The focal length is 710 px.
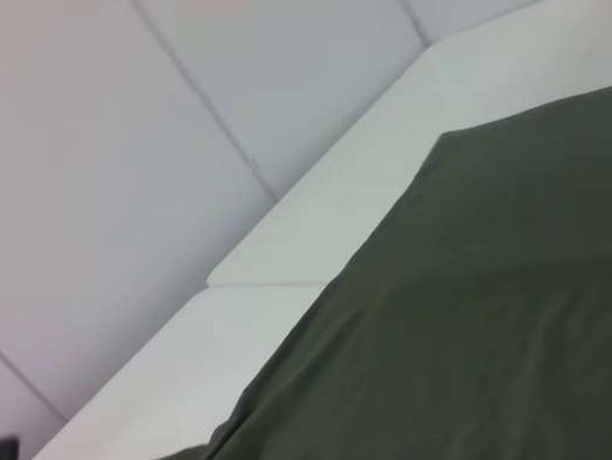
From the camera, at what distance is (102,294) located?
0.889m

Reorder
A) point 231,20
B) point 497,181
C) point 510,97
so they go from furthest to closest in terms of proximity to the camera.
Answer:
point 231,20 → point 510,97 → point 497,181

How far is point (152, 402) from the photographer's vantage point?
0.709 meters

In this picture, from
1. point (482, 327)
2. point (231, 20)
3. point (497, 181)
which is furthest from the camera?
point (231, 20)

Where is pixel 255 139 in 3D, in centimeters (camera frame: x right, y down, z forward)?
(-7.1, -12.6, 100.2)

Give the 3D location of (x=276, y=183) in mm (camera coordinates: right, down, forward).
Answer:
(-42, -67, 1022)

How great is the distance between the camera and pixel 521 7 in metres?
1.037

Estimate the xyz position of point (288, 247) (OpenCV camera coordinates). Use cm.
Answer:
(-2.1, 2.0, 83.3)

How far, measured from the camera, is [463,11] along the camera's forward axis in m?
1.089

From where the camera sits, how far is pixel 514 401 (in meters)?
0.415

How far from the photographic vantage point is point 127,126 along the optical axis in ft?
2.958

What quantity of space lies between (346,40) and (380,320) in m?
0.619

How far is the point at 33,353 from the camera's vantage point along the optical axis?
85.0 cm

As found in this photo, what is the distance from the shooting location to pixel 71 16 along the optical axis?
2.814 feet

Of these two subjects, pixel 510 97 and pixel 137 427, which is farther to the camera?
pixel 510 97

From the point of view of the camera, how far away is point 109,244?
2.928ft

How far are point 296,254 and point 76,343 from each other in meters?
0.294

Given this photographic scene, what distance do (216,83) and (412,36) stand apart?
1.198 ft

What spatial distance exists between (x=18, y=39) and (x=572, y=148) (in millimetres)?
608

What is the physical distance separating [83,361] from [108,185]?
21.4cm

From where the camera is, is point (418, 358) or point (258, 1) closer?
point (418, 358)

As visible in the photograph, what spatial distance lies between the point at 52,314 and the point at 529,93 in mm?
601

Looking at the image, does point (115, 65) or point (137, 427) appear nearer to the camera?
point (137, 427)
